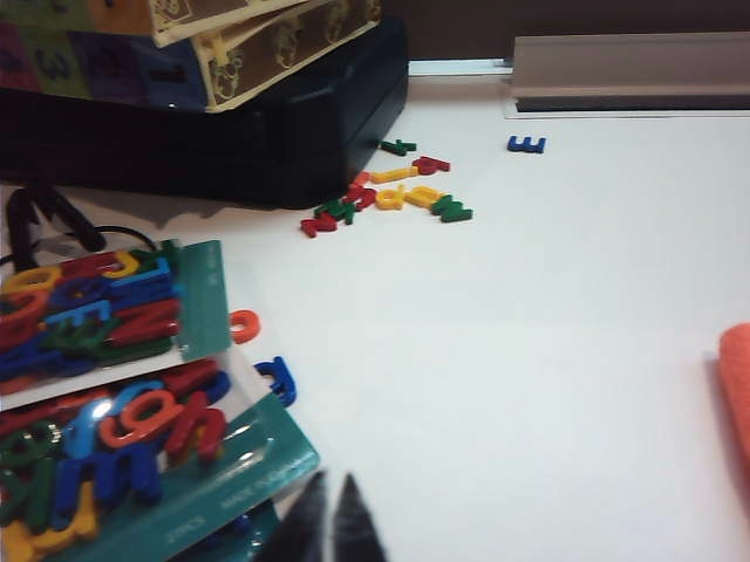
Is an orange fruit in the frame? no
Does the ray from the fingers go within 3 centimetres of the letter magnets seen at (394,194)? no
